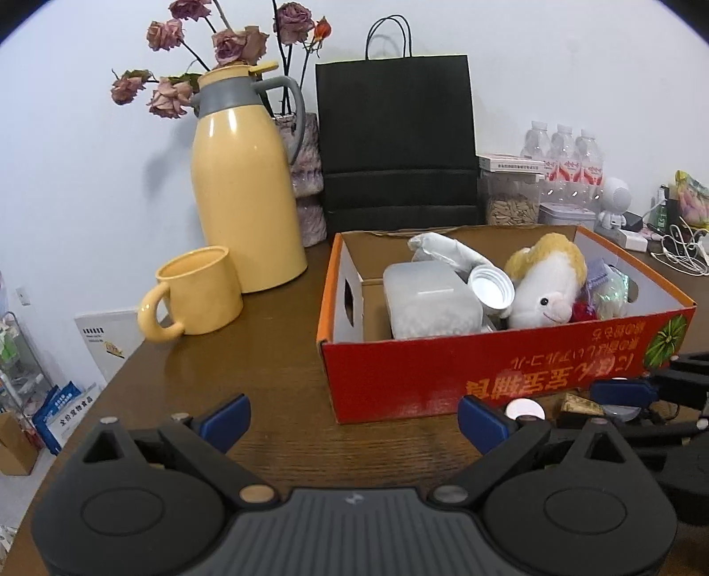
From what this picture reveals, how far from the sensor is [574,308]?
0.812ft

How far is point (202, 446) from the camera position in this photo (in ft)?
0.250

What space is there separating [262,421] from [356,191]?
41.2 cm

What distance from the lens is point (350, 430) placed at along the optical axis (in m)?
0.221

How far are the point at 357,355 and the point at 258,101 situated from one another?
1.222ft

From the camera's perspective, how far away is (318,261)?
1.663 feet

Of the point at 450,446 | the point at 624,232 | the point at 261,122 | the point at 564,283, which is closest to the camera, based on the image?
the point at 450,446

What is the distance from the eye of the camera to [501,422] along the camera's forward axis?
0.102m

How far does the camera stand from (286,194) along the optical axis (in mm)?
413

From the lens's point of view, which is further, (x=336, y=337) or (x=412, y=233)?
(x=412, y=233)

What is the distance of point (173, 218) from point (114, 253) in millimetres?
252

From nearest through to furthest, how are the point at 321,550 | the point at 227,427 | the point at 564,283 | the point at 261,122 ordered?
the point at 321,550 < the point at 227,427 < the point at 564,283 < the point at 261,122

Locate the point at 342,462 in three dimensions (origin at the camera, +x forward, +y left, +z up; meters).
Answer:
(0.198, 0.008, -0.092)

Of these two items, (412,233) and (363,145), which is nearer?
(412,233)

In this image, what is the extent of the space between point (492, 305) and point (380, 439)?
0.436 ft

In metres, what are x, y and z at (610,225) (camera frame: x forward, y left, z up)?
(0.541, -0.562, 0.207)

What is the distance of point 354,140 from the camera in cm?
47.9

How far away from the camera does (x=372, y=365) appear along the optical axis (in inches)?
7.59

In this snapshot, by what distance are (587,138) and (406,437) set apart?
0.694m

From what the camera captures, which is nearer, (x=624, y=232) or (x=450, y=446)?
(x=450, y=446)

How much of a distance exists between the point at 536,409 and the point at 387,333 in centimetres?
15.8

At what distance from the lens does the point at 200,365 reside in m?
0.302

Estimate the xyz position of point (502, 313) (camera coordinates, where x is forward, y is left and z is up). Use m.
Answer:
(0.248, -0.119, 0.005)
